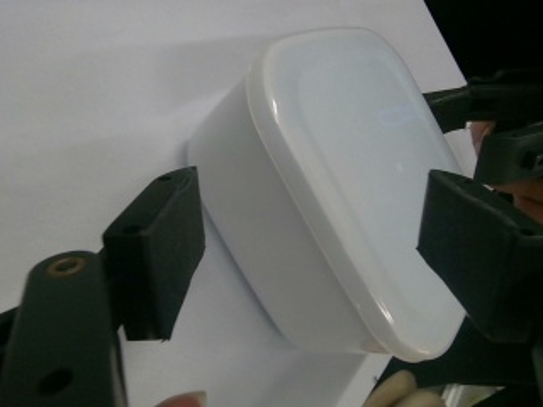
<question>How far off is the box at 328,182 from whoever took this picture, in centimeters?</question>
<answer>approx. 11.4 centimeters</answer>
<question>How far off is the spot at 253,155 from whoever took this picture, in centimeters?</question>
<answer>approx. 12.3 centimeters</answer>
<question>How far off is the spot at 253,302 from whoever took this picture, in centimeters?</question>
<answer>approx. 16.1 centimeters</answer>
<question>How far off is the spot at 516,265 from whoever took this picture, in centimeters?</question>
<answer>approx. 7.1 centimeters</answer>
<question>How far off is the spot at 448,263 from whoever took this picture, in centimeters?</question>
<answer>approx. 9.1 centimeters</answer>
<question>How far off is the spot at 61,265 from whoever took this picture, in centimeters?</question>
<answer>approx. 7.4 centimeters</answer>
